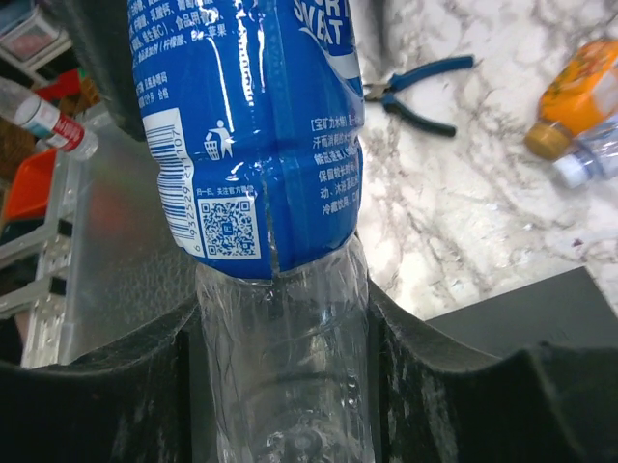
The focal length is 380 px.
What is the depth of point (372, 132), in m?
0.52
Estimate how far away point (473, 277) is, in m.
0.40
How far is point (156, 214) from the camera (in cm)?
62.3
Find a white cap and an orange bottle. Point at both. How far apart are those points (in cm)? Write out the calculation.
White cap: pixel (574, 174), depth ~ 36.4 cm
Orange bottle: pixel (580, 98), depth ~ 36.3 cm
Gap across the image ~ 7.3 cm
Depth gap = 36.4 - 36.3 = 0.1 cm
Distance = sqrt(gap across the image**2 + depth gap**2) = sqrt(7.3**2 + 0.1**2) = 7.3 cm
